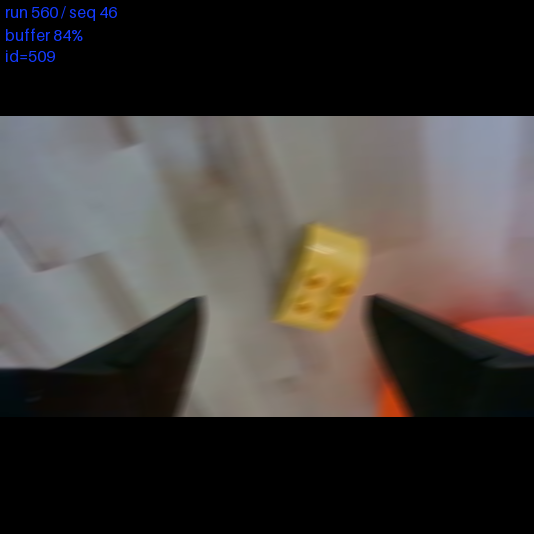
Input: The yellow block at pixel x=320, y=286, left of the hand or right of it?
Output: right
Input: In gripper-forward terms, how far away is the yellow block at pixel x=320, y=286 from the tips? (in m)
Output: 0.032 m
